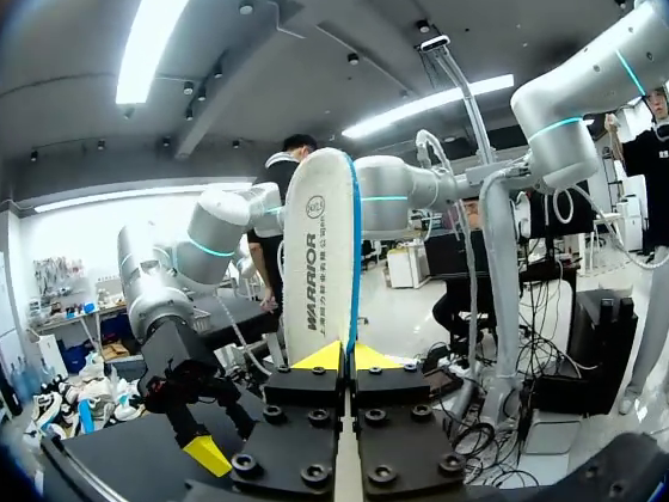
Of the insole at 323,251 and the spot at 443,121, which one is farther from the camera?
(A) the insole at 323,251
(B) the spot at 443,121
B

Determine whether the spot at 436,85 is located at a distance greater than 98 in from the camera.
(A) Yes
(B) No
A

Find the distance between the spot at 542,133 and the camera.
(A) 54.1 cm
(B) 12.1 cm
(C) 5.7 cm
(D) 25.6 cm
D

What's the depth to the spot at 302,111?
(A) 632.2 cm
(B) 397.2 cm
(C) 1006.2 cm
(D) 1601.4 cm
B

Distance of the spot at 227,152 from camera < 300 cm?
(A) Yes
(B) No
B

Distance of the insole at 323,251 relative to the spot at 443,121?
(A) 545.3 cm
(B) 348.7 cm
A

